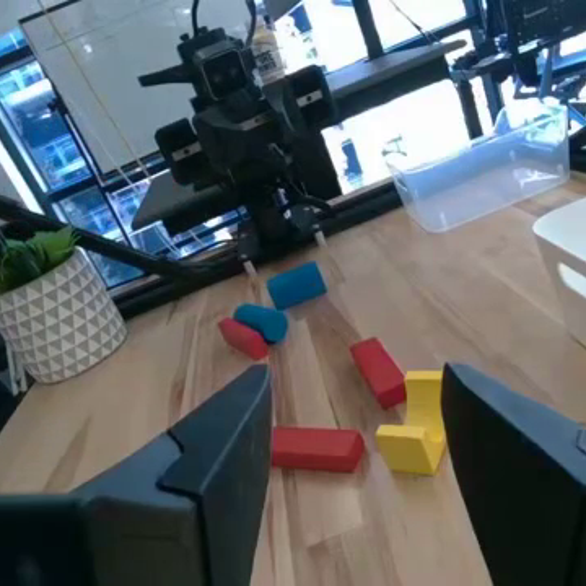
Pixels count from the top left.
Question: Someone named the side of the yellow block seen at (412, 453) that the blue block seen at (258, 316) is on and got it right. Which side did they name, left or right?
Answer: left

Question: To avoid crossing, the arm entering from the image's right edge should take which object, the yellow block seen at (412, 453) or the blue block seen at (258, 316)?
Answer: the yellow block

